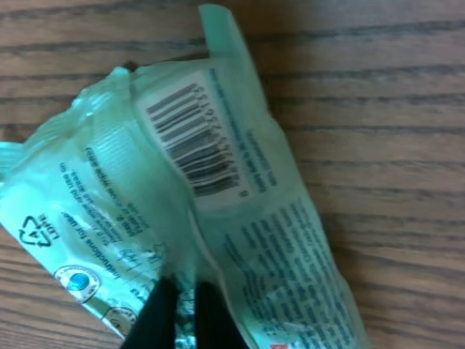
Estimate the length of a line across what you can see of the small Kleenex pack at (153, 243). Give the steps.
Actual span ≈ 6.7 cm
Edge pixels: (62, 283), (301, 180)
Span in the image = √((301 - 62)² + (283 - 180)²) = 260 px
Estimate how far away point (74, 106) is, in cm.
8.8
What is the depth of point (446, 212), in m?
0.094
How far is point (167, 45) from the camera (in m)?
0.087
